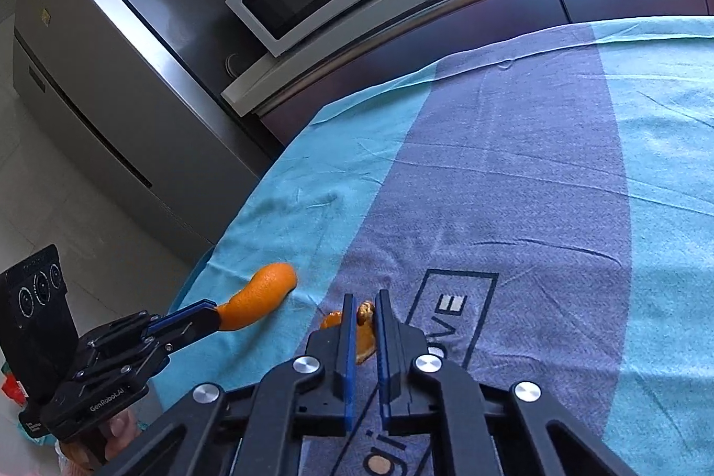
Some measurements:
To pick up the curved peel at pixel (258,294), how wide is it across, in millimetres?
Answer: ~25 millimetres
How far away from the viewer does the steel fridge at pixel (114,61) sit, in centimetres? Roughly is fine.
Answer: ~56 centimetres
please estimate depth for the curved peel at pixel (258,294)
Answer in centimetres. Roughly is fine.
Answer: ~20 centimetres
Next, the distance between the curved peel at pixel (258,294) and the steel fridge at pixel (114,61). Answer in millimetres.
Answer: ~813 millimetres
